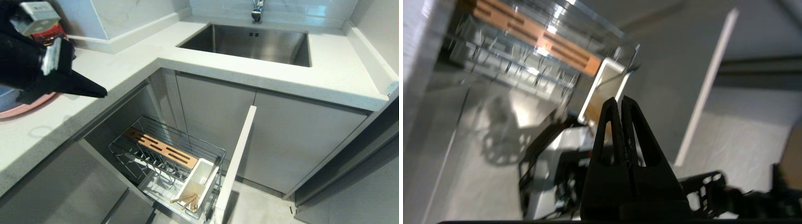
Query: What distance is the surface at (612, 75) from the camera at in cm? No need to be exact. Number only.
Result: 52
